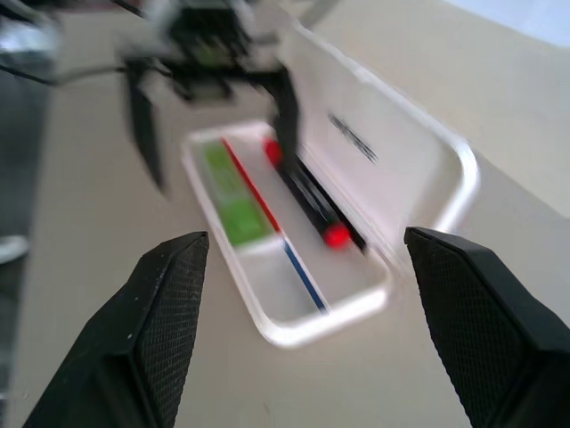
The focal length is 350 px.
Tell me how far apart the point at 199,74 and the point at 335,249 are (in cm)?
14.6

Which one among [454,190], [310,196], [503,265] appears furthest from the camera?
[310,196]

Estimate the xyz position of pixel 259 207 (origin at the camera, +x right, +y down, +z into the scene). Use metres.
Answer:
(-0.016, -0.005, 0.262)

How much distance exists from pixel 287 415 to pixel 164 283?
0.460 ft

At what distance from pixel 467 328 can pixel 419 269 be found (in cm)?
2.6

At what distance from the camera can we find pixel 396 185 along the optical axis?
8.24 inches

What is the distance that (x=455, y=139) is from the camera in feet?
0.537

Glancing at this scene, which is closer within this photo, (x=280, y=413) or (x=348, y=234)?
(x=280, y=413)

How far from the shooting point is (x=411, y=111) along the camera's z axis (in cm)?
18.2

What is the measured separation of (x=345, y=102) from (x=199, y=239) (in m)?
0.173

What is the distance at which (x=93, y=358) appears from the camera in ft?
0.184

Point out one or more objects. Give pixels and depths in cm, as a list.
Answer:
- red marker (310, 198): 26.1 cm
- open pencil case (427, 169): 18.3 cm
- green highlighter (234, 193): 27.2 cm

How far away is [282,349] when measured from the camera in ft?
0.662

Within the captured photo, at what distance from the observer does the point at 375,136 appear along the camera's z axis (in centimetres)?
21.6

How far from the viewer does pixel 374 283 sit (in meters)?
0.233

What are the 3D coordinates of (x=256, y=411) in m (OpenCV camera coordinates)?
(-0.012, 0.100, 0.177)

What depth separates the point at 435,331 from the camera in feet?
0.277
